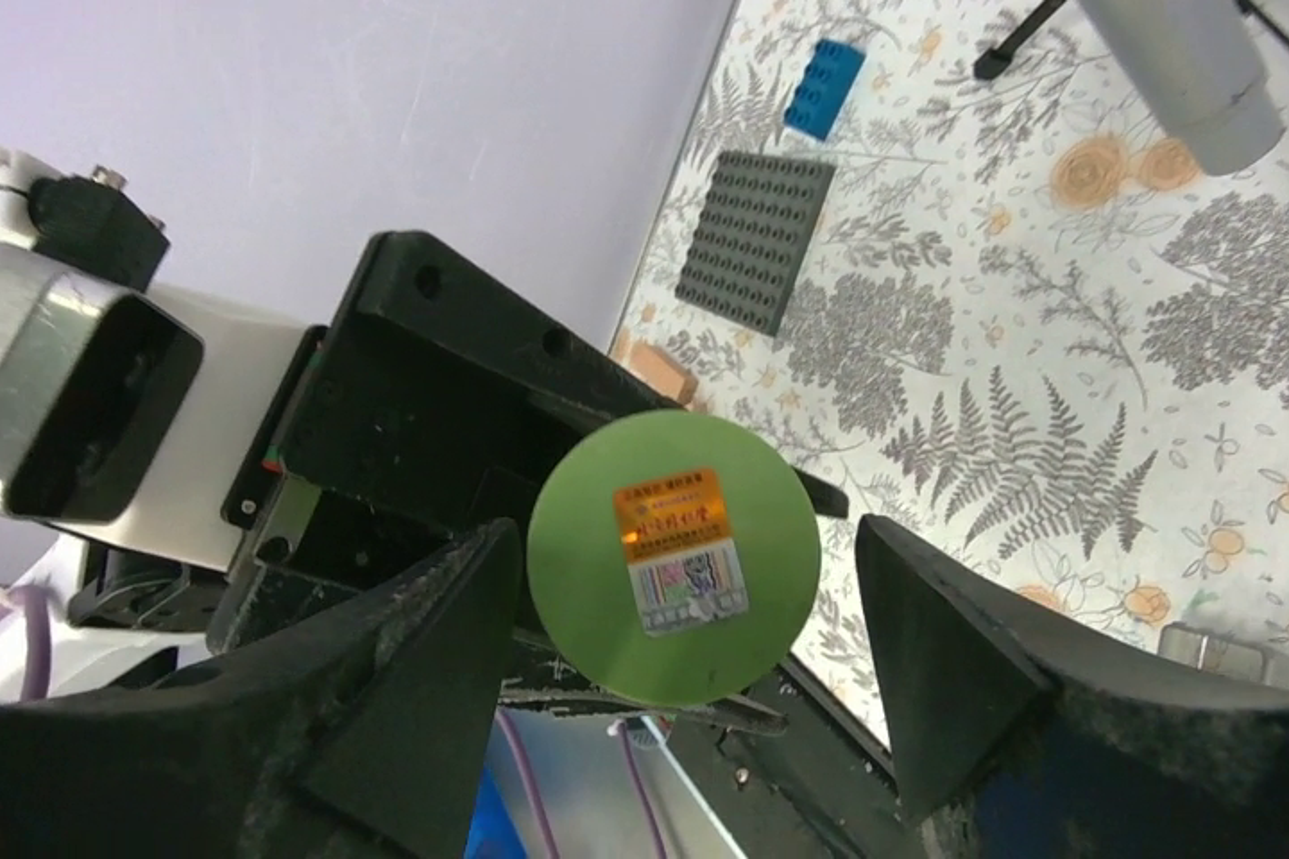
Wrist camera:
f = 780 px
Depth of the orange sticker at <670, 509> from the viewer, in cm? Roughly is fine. About 13 cm from the camera.
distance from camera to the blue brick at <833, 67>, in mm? About 537 mm.
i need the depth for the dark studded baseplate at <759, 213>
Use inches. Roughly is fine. 23 in or so.
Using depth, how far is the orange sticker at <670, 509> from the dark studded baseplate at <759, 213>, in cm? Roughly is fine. About 51 cm.
